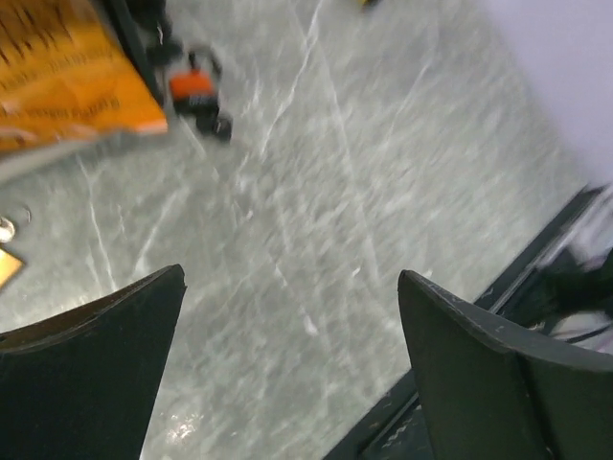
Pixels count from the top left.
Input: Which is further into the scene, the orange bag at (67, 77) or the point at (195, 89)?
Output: The point at (195, 89)
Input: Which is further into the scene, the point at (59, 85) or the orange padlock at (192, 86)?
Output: The orange padlock at (192, 86)
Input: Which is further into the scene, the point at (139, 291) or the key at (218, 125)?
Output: The key at (218, 125)
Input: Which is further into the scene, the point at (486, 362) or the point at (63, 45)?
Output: The point at (63, 45)
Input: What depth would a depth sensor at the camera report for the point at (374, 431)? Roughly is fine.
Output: About 418 mm
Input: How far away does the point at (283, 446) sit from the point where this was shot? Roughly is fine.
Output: About 370 mm
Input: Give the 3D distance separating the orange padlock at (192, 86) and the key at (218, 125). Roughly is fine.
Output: About 48 mm
